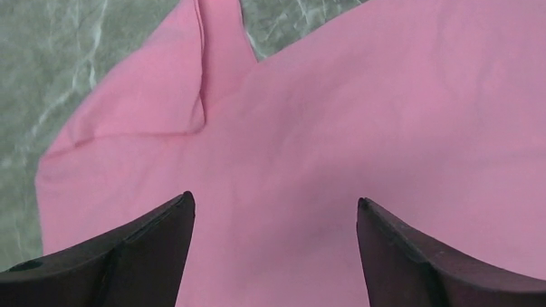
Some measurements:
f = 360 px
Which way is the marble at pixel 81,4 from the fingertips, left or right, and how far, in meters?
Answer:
My estimate is 0.188 m left.
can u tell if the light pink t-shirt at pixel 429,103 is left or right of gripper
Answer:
Pretty sure it's right.
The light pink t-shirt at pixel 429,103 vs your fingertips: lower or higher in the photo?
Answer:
The light pink t-shirt at pixel 429,103 is higher in the photo.
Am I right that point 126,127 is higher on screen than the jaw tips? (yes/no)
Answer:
Yes.
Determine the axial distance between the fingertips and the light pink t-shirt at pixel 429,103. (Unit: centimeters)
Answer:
Approximately 17.4 cm.
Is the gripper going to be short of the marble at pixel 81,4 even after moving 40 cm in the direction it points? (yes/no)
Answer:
No.
